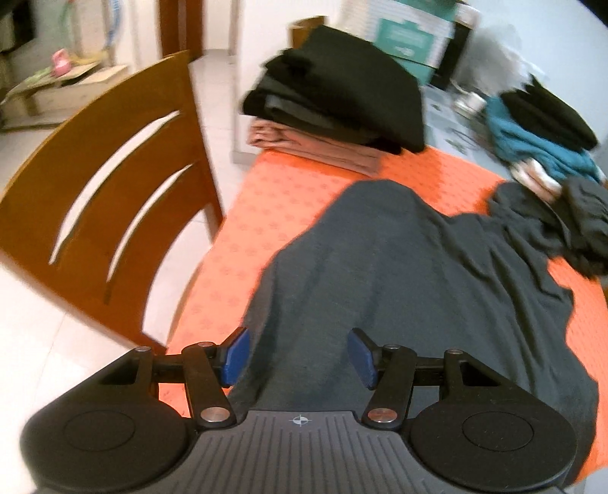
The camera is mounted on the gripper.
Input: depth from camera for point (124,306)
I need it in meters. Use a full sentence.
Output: Point (124,306) has a depth from the camera of 0.375 meters.
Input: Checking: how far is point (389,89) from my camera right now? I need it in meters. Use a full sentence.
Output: The distance from the camera to point (389,89) is 0.297 meters.
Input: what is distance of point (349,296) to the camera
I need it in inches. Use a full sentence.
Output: From the viewpoint of this photo, point (349,296) is 10.9 inches away.
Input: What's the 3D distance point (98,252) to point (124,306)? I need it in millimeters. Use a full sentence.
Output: The distance of point (98,252) from point (124,306) is about 96 millimeters.
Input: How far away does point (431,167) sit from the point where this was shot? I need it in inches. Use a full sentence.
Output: In camera coordinates, point (431,167) has a depth of 17.5 inches.
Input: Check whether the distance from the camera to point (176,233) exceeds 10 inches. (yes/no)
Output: Yes
